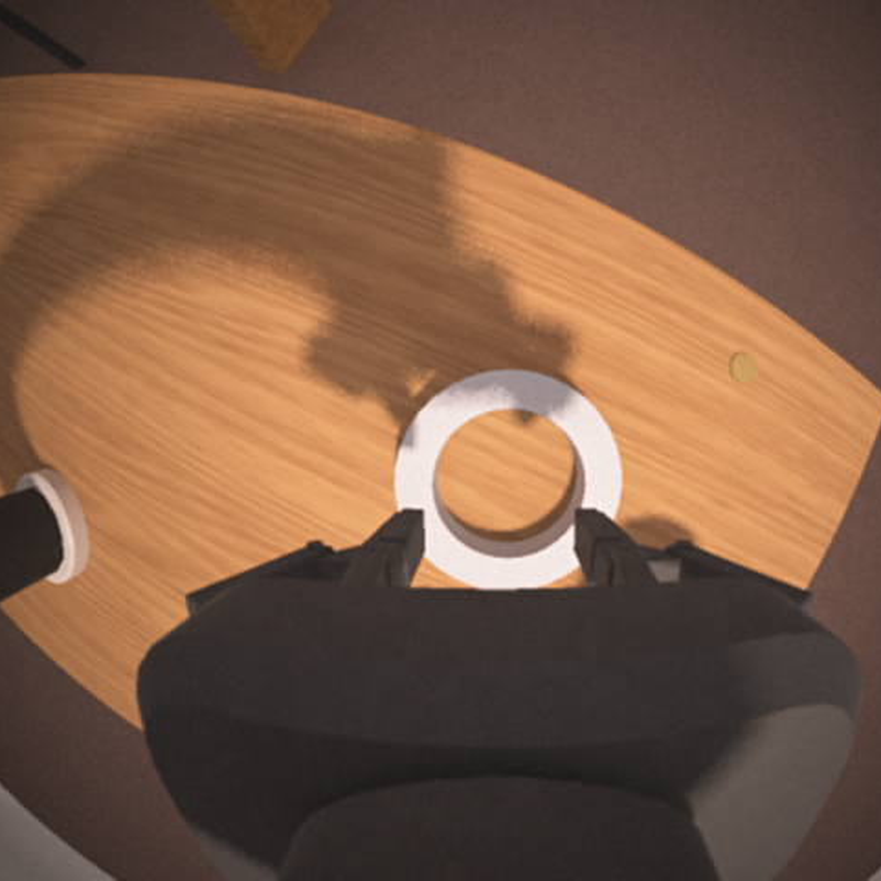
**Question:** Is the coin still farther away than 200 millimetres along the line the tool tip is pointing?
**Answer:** No.

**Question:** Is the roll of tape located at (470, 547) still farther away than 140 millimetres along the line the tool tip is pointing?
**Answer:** No.

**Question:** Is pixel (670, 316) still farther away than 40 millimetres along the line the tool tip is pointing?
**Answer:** Yes.

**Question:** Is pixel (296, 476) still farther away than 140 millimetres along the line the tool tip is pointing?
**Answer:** No.

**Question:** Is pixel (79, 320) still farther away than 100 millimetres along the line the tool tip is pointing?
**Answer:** No.

